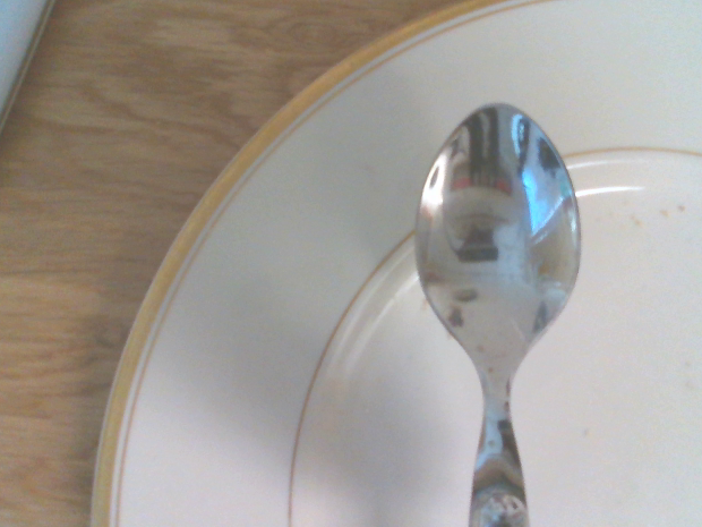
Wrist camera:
Length of the straight line joining the spot at pixel (408,461) and the cream plate located at (257,329)?
The segment joining the spot at pixel (408,461) and the cream plate located at (257,329) has a length of 0.050 m.

Estimate depth: the spot at pixel (73,294).
The spot at pixel (73,294) lies at roughly 0.178 m from the camera.

What's the depth of the spot at pixel (349,40) in this frame?
From the viewpoint of this photo, the spot at pixel (349,40) is 0.183 m away.

Camera-to-cream plate located at (257,329) range?
The z-distance from the camera to the cream plate located at (257,329) is 0.168 m.

Give the 3D distance separating the spot at pixel (393,184) and the spot at pixel (73,294).
Going straight from the spot at pixel (393,184) to the spot at pixel (73,294) covers 0.087 m.

Camera-to-spot at pixel (110,103) range?
Measured from the camera, the spot at pixel (110,103) is 0.183 m away.

Range to the spot at pixel (393,184)?
From the lens, the spot at pixel (393,184) is about 0.173 m away.

